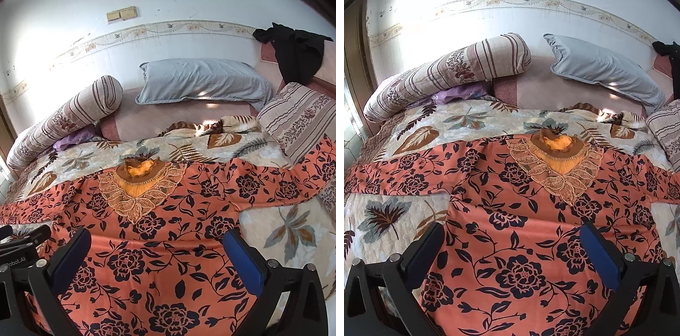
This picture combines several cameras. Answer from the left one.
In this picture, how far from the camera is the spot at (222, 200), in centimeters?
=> 35.9 centimeters
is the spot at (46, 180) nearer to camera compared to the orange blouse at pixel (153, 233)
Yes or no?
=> No
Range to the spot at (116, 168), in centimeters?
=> 50.0 centimeters
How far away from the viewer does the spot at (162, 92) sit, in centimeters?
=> 56.1 centimeters
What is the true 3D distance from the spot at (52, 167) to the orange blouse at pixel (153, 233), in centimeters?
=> 58.1 centimeters
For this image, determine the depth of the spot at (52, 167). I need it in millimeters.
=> 585 millimeters
